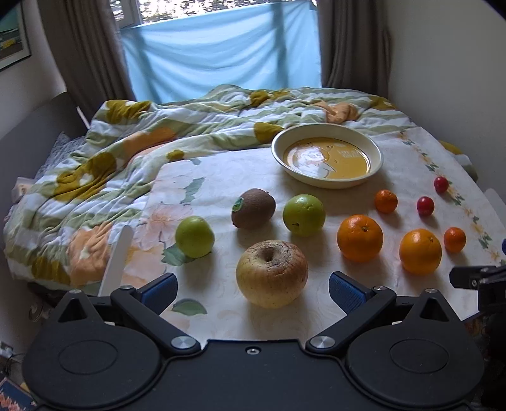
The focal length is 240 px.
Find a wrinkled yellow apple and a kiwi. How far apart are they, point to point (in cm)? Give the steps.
Wrinkled yellow apple: pixel (272, 273), depth: about 20.3 cm
Kiwi: pixel (253, 208), depth: about 29.7 cm
Gap in the image plane: about 6.4 cm
Depth gap = 29.7 - 20.3 = 9.4 cm
Distance = sqrt(gap in the image plane^2 + depth gap^2) = sqrt(6.4^2 + 9.4^2) = 11.4 cm
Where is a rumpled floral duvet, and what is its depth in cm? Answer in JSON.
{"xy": [142, 151], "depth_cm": 83.9}
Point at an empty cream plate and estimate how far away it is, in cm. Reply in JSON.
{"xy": [376, 151], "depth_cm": 36.6}
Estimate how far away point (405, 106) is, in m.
1.039
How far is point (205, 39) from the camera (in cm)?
115.2
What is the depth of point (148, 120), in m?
0.884
